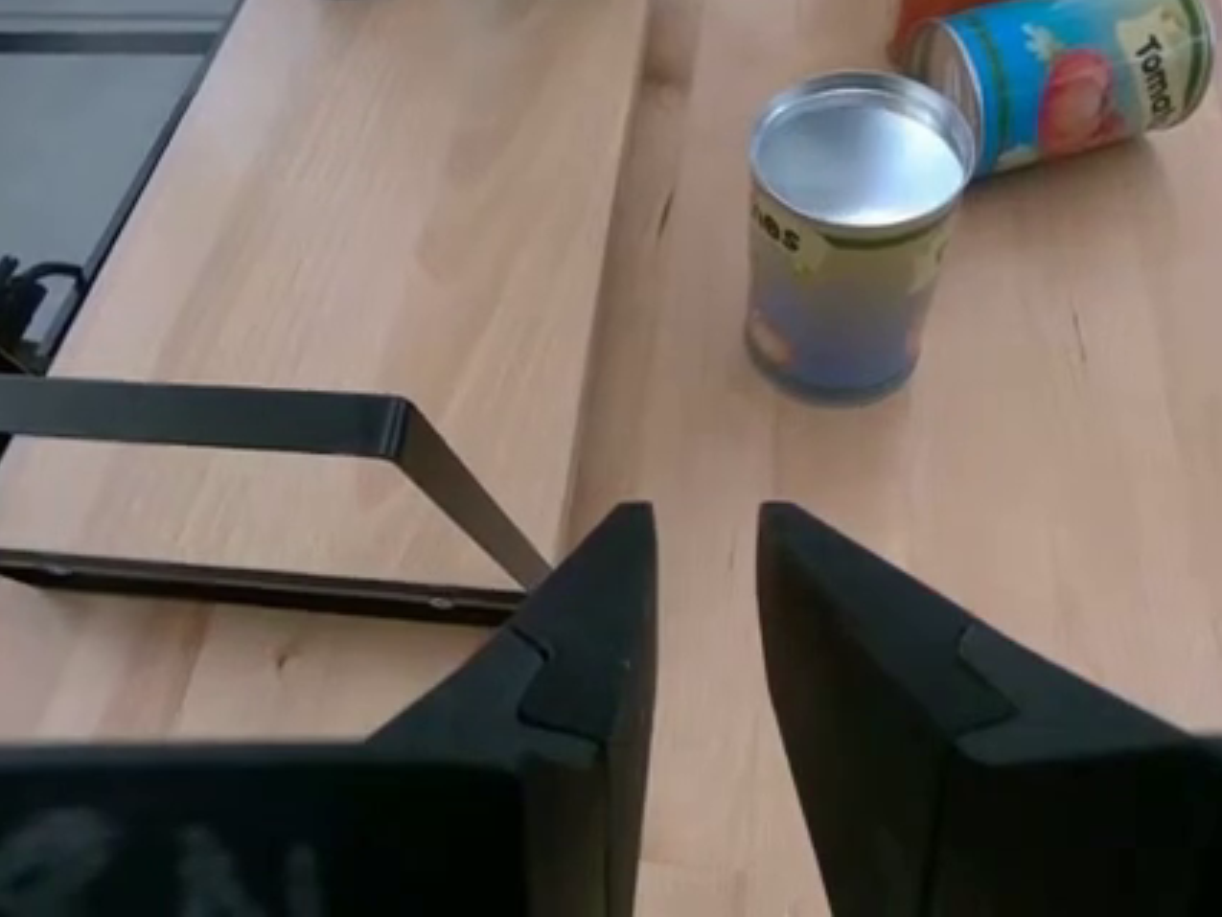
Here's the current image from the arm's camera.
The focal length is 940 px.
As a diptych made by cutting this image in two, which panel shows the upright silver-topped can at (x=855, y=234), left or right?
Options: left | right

right

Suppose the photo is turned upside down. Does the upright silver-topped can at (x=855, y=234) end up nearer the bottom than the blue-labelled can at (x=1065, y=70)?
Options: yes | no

no

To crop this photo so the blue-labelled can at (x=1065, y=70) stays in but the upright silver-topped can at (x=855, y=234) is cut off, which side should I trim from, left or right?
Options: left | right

left

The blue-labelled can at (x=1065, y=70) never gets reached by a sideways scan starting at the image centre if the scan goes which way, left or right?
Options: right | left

left

